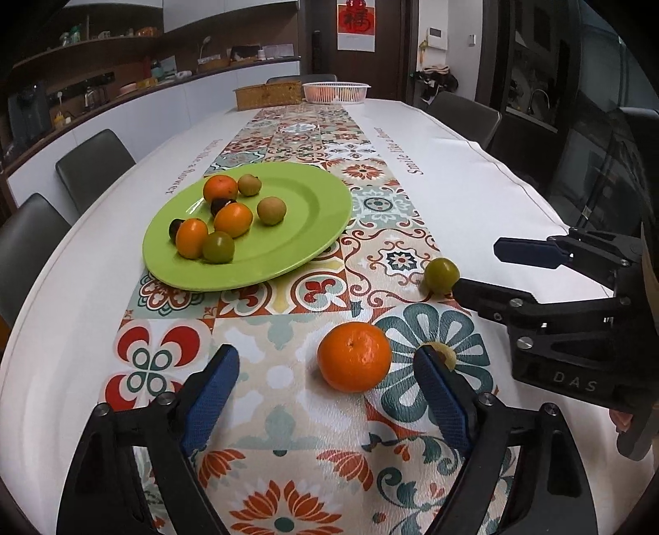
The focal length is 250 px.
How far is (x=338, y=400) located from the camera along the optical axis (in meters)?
0.13

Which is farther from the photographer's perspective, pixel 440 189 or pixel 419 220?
pixel 440 189

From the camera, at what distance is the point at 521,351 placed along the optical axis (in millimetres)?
74

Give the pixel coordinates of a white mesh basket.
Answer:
(335, 91)

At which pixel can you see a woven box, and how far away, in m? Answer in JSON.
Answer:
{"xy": [267, 96], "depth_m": 0.753}

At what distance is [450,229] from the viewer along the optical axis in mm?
241

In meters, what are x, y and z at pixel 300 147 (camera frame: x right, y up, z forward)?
(-0.046, 0.236, 0.406)

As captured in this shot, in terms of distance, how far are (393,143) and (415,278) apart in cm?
35.9

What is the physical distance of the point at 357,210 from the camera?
0.26 metres

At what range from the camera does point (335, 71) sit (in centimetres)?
167.5

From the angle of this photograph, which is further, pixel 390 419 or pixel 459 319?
pixel 459 319

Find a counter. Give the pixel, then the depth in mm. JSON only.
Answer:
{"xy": [144, 111], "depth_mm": 914}

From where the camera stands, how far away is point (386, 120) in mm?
581

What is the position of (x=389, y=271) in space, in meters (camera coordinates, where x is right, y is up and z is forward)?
(0.050, 0.007, 0.200)

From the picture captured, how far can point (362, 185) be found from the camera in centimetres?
29.8

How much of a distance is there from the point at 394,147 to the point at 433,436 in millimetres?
445

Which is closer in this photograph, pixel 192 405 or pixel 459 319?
pixel 192 405

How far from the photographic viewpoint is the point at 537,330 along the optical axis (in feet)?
0.26

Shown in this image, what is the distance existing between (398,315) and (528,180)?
7.756 ft

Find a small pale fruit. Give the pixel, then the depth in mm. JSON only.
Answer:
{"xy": [447, 353], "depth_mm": 148}

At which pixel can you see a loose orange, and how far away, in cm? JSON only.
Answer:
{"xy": [354, 356], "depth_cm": 12.0}

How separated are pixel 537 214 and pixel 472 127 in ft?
1.29

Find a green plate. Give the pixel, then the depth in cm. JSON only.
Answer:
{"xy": [313, 205], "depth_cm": 24.9}
